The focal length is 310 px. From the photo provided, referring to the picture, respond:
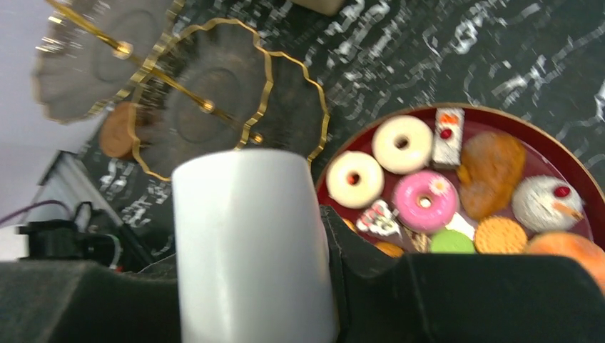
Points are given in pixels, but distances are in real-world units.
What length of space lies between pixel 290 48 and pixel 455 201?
1.119 feet

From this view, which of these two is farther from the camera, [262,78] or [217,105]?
[217,105]

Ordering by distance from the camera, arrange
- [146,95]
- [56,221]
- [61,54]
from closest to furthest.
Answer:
1. [61,54]
2. [146,95]
3. [56,221]

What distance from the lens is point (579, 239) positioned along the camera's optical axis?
27.8 cm

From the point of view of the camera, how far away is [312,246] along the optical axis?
8.1 centimetres

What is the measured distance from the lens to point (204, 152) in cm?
35.1

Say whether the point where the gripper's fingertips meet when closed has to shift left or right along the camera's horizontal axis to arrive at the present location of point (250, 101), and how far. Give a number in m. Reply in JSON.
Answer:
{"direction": "left", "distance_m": 0.049}

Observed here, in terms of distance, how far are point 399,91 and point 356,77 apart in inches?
2.62

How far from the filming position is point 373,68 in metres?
0.433

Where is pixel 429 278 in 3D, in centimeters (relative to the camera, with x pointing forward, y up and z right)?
(3.3, -1.1, 1.3)

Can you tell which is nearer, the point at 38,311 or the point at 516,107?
the point at 38,311

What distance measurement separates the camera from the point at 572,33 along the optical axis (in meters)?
0.344

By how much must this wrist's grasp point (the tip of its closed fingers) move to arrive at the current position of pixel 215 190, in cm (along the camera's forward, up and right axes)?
(-7.3, 1.4, -1.4)

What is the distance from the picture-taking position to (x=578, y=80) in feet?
1.088

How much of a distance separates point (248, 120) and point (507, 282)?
1.010ft

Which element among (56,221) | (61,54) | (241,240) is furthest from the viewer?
(56,221)

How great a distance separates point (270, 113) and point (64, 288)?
465 millimetres

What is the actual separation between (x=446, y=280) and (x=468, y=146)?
1.172 ft

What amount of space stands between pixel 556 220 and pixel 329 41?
366 mm

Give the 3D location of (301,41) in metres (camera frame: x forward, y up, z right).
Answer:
(0.493, 0.212, -0.003)

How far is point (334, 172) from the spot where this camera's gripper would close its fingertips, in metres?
0.242

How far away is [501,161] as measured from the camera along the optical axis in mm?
320

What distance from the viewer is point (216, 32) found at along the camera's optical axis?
0.375 meters

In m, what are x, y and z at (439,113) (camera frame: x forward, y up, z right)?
(0.345, 0.068, 0.153)

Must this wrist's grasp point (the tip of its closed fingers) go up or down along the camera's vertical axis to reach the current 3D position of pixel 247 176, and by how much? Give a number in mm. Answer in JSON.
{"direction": "up", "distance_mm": 17}

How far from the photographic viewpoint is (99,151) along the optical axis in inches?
25.28

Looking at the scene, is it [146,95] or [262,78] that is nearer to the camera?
[262,78]
